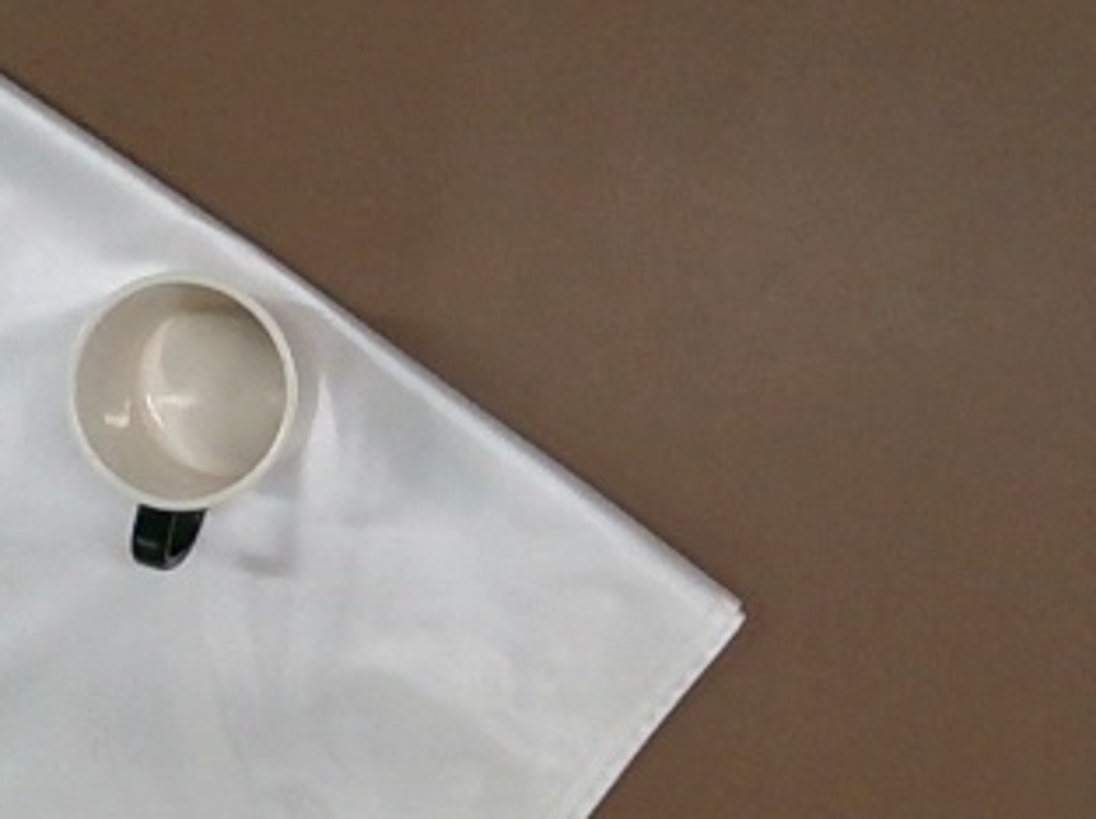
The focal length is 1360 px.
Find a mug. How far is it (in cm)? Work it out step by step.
Position in the image: (187, 383)
Edge pixels: (102, 475), (260, 306)
Size in pixels = √((260 − 102)² + (475 − 306)²) = 231 px
Physical size ≈ 10.3 cm
Depth = focal length × physical size / size in pixels = 1360 × 10.3 / 231 = 60.6 cm
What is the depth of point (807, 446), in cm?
61.4
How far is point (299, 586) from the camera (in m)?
0.624
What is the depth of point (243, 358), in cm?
61.9
